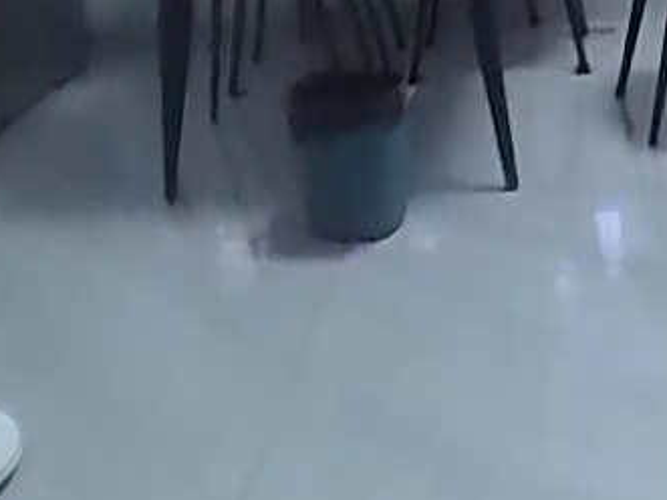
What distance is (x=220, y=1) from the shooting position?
261.2cm

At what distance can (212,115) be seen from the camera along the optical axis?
96.21 inches

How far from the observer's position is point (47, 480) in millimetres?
1582

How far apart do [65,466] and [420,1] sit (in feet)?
5.644

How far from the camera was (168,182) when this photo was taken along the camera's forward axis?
2.511 meters

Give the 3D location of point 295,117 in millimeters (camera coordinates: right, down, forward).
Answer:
(-81, -276, 2434)

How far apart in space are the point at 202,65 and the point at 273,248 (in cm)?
40.8

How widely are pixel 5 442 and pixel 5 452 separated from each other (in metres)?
0.020

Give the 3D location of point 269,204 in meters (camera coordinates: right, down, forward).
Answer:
(-0.149, -0.104, 2.670)

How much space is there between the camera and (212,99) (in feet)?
8.065

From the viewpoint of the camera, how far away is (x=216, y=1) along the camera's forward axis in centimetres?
260.2

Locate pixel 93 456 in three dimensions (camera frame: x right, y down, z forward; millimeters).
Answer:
(-332, 286, 1593)

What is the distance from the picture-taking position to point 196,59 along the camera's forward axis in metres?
2.291

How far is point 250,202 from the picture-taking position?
2.654 metres

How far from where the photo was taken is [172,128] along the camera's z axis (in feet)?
7.926
